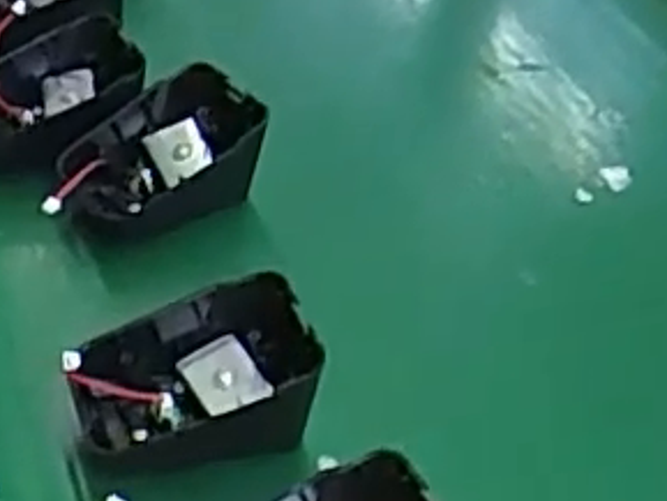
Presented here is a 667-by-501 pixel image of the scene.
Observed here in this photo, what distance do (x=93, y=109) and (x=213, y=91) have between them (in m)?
0.043

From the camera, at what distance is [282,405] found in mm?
356

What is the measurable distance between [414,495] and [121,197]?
0.171m

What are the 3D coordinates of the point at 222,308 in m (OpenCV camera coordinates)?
(-0.033, 0.017, 0.379)

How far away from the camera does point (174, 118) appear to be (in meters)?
0.457

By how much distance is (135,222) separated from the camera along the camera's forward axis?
0.435 meters

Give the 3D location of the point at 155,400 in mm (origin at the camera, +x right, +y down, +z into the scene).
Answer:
(-51, 43, 364)

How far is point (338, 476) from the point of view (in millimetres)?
333

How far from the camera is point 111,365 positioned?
1.206 ft

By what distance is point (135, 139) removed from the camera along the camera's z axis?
18.10 inches

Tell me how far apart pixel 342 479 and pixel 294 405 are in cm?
3.3

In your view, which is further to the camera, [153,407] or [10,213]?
[10,213]

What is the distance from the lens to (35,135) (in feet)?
1.479

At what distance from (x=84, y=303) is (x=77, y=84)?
0.102 metres

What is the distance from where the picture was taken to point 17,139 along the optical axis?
0.453m

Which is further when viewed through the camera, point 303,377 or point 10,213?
point 10,213

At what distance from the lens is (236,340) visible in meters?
0.379

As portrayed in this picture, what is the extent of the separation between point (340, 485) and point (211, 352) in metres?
0.068

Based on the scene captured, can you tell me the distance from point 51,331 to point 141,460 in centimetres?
6.4

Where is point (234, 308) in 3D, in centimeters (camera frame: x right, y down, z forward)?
(-2.9, 1.7, 37.8)

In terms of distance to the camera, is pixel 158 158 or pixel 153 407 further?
pixel 158 158
